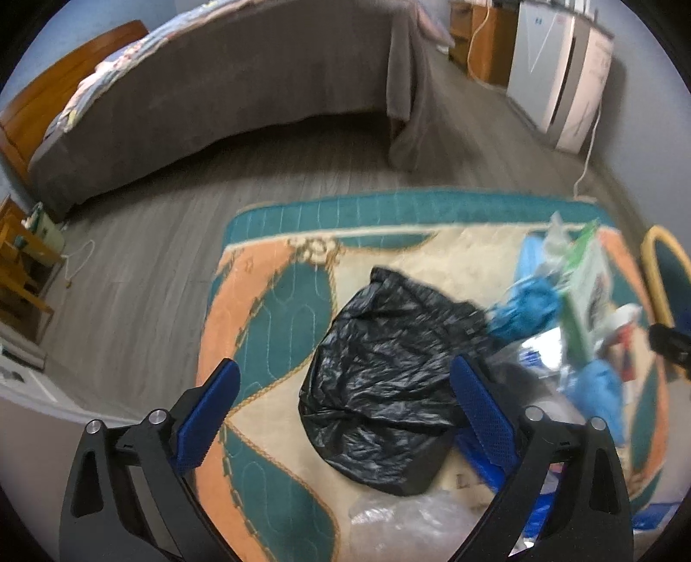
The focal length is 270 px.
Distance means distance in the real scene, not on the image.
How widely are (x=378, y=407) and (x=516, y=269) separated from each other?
0.181 meters

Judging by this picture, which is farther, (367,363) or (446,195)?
(446,195)

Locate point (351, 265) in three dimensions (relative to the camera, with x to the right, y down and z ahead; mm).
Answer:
(5, -18, 236)

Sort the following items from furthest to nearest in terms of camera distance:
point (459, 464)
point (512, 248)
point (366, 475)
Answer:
point (512, 248) > point (459, 464) > point (366, 475)

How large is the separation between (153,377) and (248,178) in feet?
1.900

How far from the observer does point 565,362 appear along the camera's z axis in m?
0.117

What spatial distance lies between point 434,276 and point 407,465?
0.157 meters

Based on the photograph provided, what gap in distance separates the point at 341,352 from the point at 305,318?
59 mm

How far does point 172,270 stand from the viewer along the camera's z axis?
558mm

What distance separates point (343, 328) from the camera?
0.592 ft

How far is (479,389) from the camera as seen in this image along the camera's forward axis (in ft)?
0.266

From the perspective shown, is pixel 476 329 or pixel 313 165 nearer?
pixel 476 329

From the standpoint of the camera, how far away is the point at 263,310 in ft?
0.729

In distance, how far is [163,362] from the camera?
447mm

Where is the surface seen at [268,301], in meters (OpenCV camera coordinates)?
(-0.067, 0.014, 0.225)

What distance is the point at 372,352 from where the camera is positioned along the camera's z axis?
16.5 cm

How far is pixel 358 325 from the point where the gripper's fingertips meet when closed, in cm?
5.0

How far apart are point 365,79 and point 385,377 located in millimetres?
607

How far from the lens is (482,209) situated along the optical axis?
248 mm

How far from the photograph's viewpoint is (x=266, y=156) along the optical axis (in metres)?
0.734

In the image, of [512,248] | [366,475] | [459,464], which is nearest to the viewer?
[366,475]

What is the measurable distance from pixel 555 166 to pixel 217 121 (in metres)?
1.105

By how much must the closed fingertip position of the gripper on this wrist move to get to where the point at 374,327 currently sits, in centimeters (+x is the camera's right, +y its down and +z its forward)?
(1.9, -0.7, 4.5)

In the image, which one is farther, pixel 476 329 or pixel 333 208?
pixel 333 208

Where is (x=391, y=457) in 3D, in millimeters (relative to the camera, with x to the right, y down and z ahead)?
(27, 101, 132)

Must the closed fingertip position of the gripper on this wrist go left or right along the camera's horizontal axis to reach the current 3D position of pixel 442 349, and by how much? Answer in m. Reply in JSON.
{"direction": "right", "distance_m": 0.060}

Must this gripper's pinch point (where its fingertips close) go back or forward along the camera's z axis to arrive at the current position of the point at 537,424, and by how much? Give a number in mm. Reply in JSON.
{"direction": "back", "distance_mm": 75}
